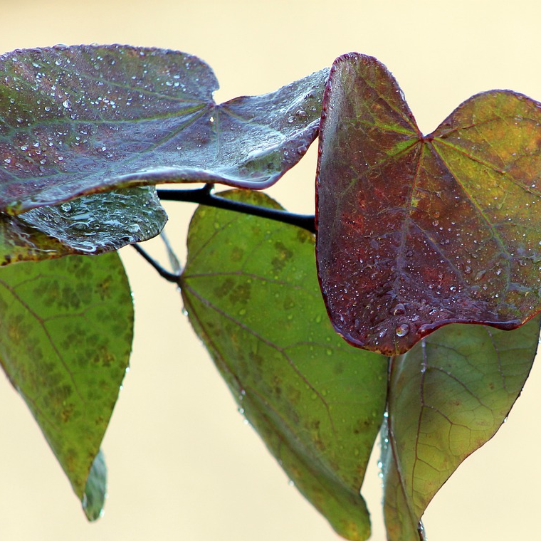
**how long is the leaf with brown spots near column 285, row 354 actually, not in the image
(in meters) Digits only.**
0.090

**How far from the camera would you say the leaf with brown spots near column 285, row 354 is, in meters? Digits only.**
0.318

